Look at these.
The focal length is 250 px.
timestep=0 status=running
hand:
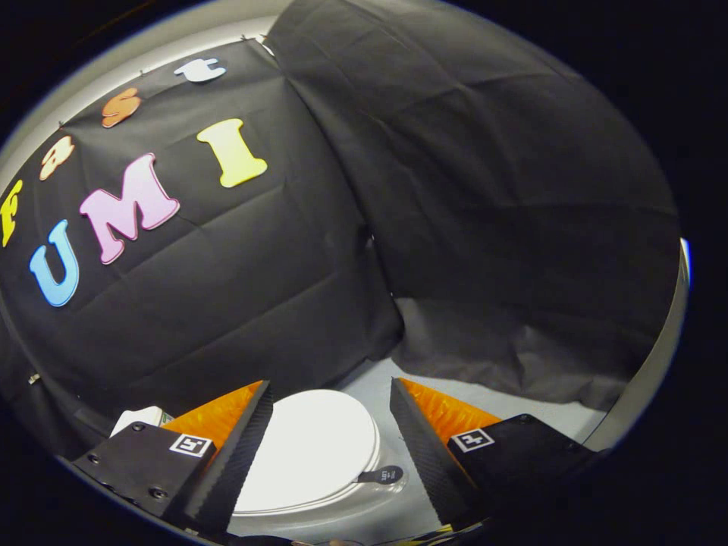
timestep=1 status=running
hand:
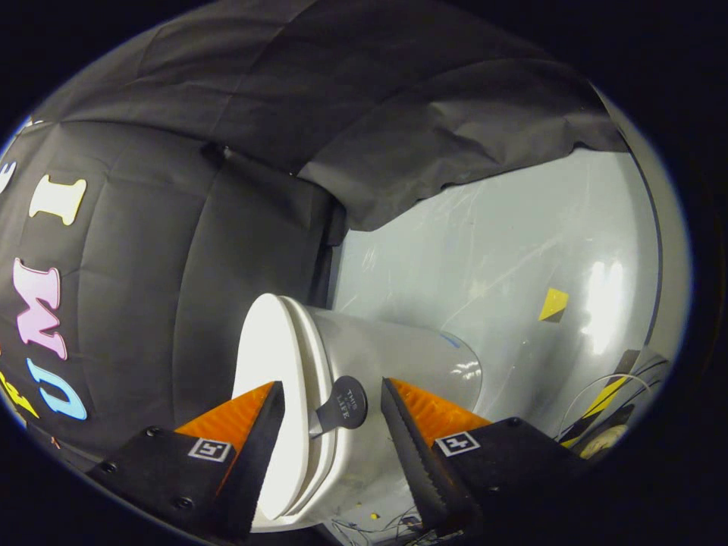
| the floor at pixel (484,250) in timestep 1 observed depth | 0.44 m. |
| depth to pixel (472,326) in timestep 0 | 0.78 m. |
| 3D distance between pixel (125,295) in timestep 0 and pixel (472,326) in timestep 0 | 1.20 m. |
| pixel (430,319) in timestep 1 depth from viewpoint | 0.51 m. |
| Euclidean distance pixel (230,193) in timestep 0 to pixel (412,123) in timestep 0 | 0.59 m. |
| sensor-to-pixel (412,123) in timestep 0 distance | 0.53 m. |
